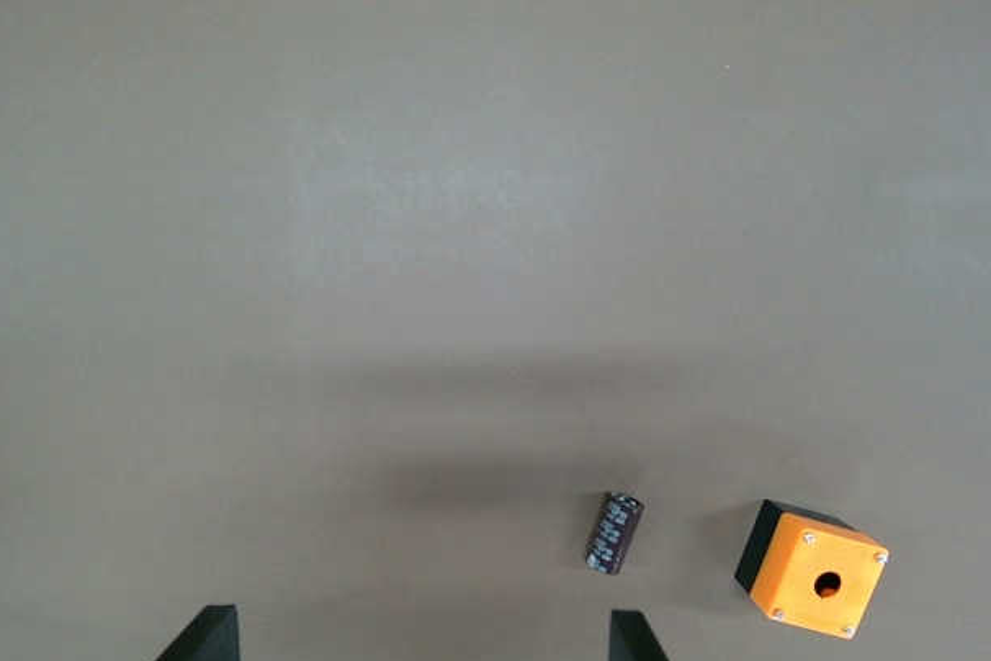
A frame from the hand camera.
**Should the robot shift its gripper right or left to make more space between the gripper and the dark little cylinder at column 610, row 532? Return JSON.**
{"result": "left"}

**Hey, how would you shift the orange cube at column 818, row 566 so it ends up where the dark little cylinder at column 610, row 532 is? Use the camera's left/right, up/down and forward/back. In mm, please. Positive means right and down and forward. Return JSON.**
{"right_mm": -151, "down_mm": -20, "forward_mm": 30}

